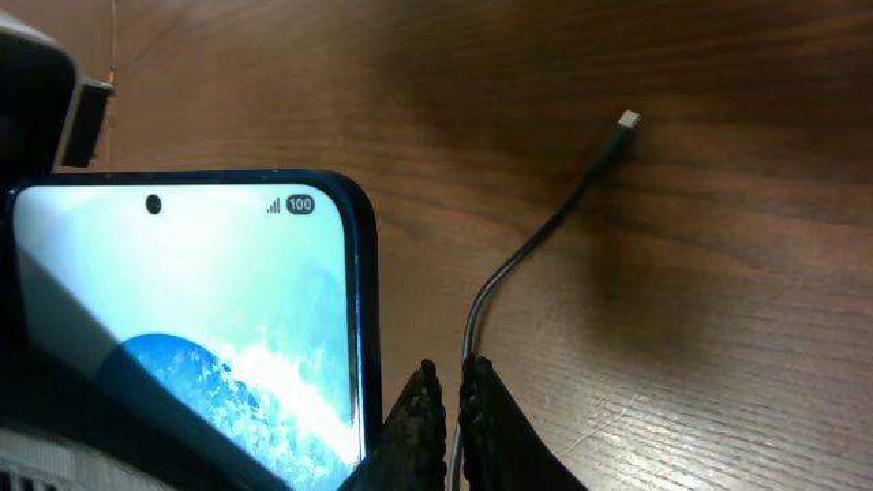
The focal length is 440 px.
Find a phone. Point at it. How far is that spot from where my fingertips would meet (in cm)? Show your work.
Where the fingertips would meet: pixel (431, 405), depth ≈ 9.5 cm
Phone: pixel (198, 281), depth ≈ 8.2 cm
Ahead = object depth - fingertip depth = 8.2 - 9.5 = -1.3 cm
Right of the fingertips ≈ -4.3 cm
Down from the fingertips ≈ -2.8 cm
Total distance = sqrt(ahead^2 + right^2 + down^2) = sqrt((-1.3)^2 + (-4.3)^2 + (-2.8)^2) = 5.3 cm
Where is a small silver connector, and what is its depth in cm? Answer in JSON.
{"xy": [629, 120], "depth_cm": 18.7}
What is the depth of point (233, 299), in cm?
8.0
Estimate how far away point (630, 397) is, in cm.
19.0
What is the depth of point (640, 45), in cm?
18.7
